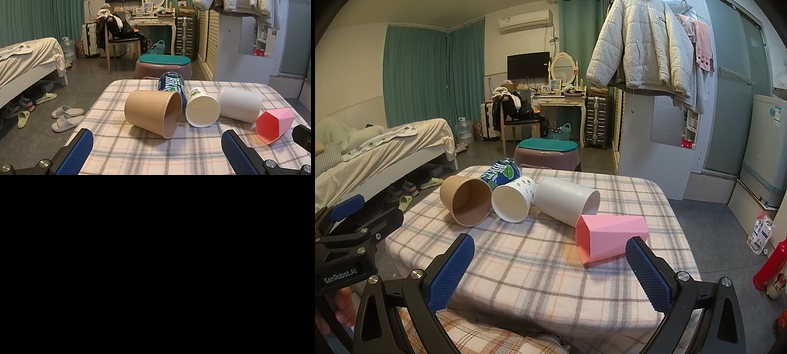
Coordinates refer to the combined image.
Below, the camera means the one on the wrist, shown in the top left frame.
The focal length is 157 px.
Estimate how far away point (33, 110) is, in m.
1.159
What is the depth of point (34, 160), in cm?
68.8
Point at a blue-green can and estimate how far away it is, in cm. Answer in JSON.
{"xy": [172, 85], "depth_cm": 35.3}
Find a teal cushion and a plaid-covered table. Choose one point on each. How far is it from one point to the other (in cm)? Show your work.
Teal cushion: pixel (165, 59), depth ≈ 93.0 cm
Plaid-covered table: pixel (162, 166), depth ≈ 22.8 cm
Difference across the image ≈ 28.8 cm
Depth difference = 93.0 - 22.8 = 70.2 cm
Straight-line distance = sqrt(difference across the image^2 + depth difference^2) = sqrt(28.8^2 + 70.2^2) = 75.9 cm
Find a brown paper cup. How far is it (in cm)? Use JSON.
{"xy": [154, 113], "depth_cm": 25.9}
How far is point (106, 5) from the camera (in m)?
2.418
